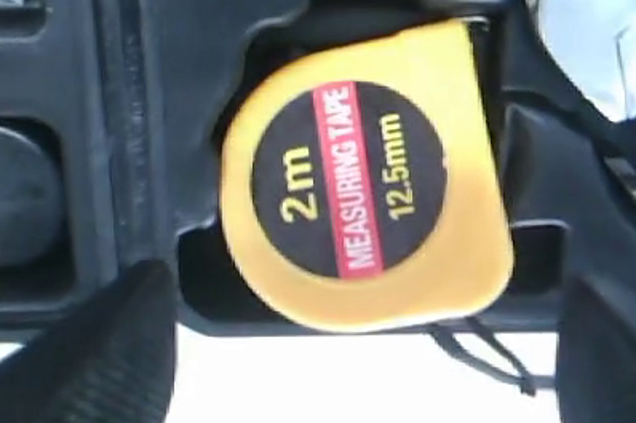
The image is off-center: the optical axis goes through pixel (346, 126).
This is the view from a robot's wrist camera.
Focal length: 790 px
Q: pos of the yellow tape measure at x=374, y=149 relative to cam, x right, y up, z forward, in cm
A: (0.6, -0.5, 16.4)
